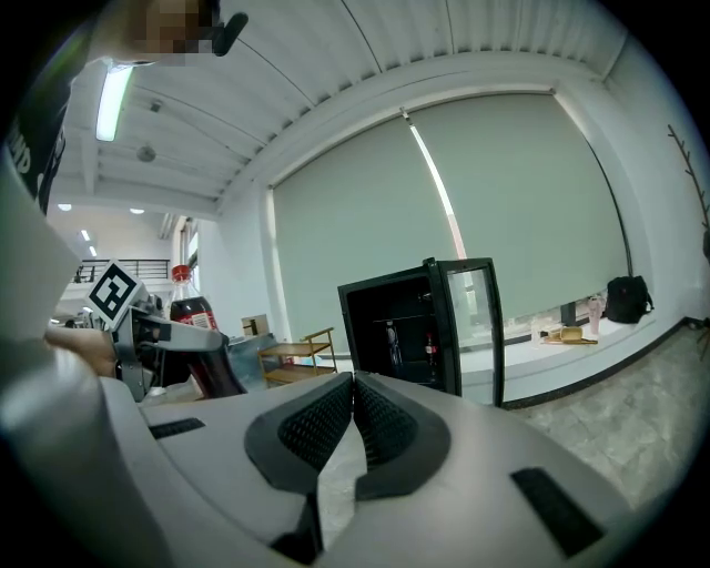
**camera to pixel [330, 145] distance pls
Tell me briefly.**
Close to 1.54 meters.

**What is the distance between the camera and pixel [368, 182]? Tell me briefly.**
Maybe 1.39 meters.

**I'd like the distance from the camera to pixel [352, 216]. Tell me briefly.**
The depth is 1.47 meters.

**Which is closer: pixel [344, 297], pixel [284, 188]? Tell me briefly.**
Pixel [344, 297] is nearer.

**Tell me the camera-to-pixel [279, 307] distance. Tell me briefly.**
Depth: 1.77 meters.

